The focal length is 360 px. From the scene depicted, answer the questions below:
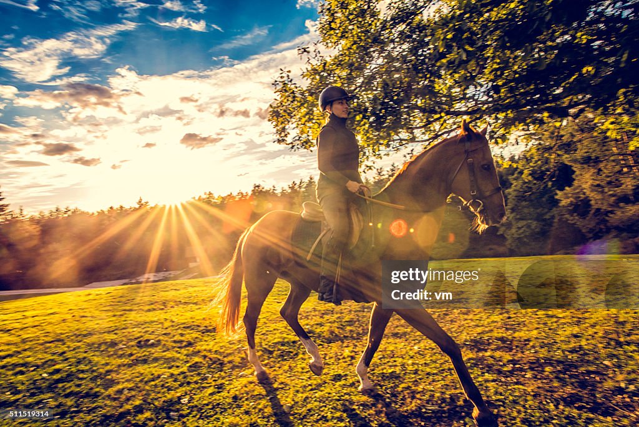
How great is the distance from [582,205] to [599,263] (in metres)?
21.2

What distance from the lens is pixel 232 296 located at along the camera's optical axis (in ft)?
21.4

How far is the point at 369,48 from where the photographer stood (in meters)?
10.3

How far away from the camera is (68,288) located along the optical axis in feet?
86.9

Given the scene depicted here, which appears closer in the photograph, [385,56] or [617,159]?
[385,56]

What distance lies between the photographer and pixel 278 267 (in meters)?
6.02

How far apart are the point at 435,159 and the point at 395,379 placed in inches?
140

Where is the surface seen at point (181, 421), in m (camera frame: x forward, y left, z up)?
(4.75, 1.83, -2.76)

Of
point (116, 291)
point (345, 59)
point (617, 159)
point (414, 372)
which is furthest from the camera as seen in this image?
point (617, 159)

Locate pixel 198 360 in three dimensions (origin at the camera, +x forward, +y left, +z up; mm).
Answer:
(6910, 2346, -2835)

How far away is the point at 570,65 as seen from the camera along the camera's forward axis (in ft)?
24.6

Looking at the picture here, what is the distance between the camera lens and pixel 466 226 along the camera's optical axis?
38.5 m

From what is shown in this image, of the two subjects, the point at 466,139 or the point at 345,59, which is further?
the point at 345,59

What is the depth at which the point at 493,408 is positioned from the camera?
4.76 meters

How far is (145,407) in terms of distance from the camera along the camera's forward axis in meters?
5.16

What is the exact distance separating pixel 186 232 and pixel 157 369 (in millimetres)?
40103

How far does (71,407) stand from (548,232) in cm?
4308

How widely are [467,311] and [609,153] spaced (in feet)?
56.9

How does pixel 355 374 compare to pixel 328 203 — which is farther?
pixel 355 374

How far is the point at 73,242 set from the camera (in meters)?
32.1

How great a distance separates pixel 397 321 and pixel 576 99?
6771mm

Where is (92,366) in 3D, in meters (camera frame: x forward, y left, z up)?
(6.58, 4.18, -2.80)

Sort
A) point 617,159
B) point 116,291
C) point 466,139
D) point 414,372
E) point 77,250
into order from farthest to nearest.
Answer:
point 77,250
point 617,159
point 116,291
point 414,372
point 466,139
